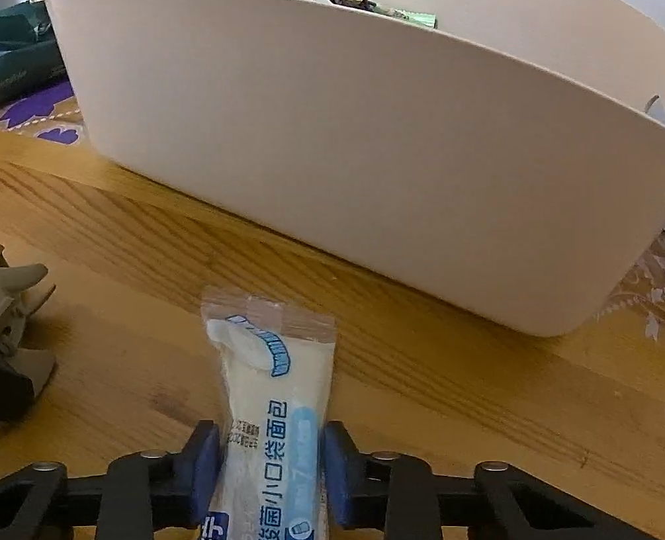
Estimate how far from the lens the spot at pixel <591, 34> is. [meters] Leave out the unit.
0.249
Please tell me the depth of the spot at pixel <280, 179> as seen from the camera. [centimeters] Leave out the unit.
19.2
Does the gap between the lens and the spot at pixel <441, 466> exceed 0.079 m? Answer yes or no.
Yes
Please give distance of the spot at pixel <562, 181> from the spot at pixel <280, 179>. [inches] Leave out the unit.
4.1
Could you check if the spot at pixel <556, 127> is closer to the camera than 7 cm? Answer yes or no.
No
